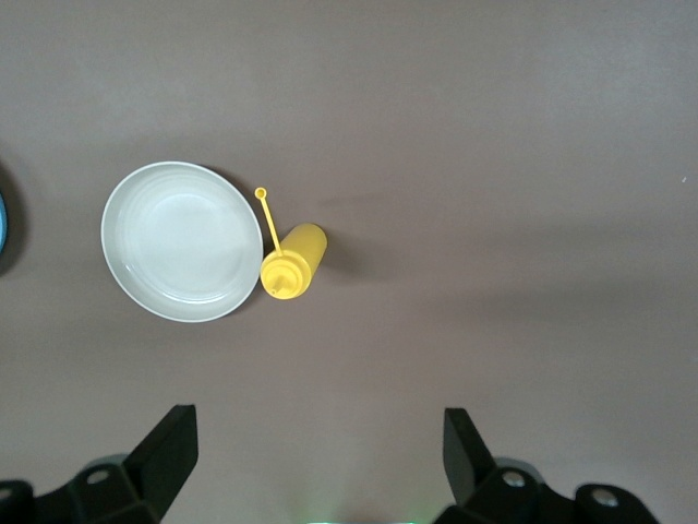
what's the in-plane offset to the yellow squeeze bottle from the tool tip's line
4.3 centimeters to the left, then 3.2 centimeters up

How far should the end effector advance along its axis to be level with the yellow squeeze bottle?
21.8 centimeters

